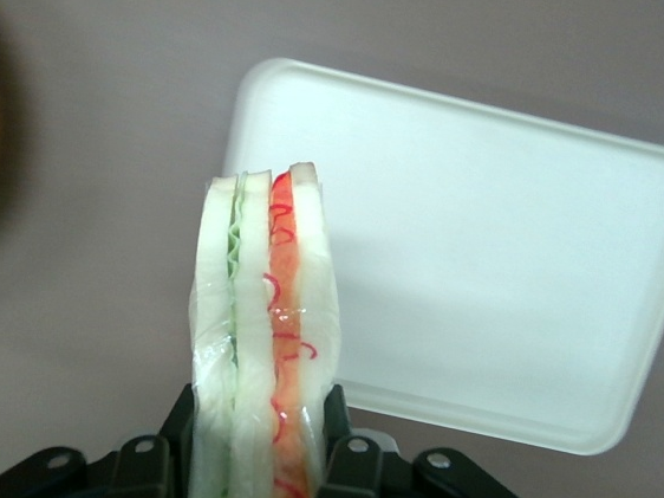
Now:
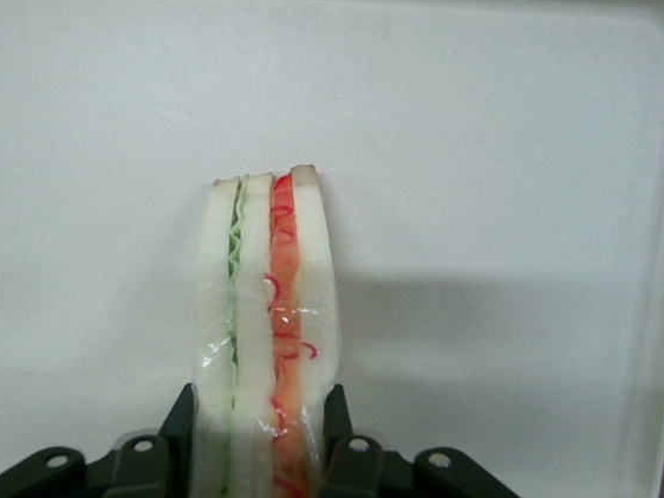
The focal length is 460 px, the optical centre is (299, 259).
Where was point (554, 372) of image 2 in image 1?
[586, 350]
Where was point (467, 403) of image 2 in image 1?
[533, 360]
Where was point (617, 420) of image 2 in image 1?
[615, 383]
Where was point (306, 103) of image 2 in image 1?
[482, 179]
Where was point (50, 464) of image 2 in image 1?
on the gripper
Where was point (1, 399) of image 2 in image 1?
hidden
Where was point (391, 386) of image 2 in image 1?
[494, 343]
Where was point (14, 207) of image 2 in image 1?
hidden
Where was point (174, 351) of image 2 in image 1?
[377, 303]
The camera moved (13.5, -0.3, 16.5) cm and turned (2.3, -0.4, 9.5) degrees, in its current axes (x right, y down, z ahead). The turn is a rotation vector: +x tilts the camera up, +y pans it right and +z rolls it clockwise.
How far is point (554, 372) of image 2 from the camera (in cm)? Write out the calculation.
Same point in image 1: (586, 350)
Lens distortion: small
With the camera's turn undone = (586, 350) rotated by (-2.3, 0.4, -9.5) degrees = (605, 320)
Parallax in y = 320 − 372 = -52 px
Pixels from centre = 320 − 259 = 61 px
Depth = (focal length × move down − pixels from centre × move ahead) / parallax = (460 × (-0.3) − 61 × 16.5) / (-52) = (-138 − 1006.5) / (-52) = -1144.5 / (-52) = 22.0 cm
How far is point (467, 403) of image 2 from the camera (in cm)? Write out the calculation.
Same point in image 1: (533, 360)
Lens distortion: small
With the camera's turn undone = (533, 360) rotated by (-2.3, 0.4, -9.5) degrees = (554, 339)
Parallax in x = 554 − 467 = 87 px
Pixels from centre = 554 − 299 = 255 px
Depth = (focal length × move right − pixels from centre × move ahead) / parallax = (460 × 13.5 − 255 × 16.5) / 87 = (6210 − 4207.5) / 87 = 2002.5 / 87 = 23.0 cm
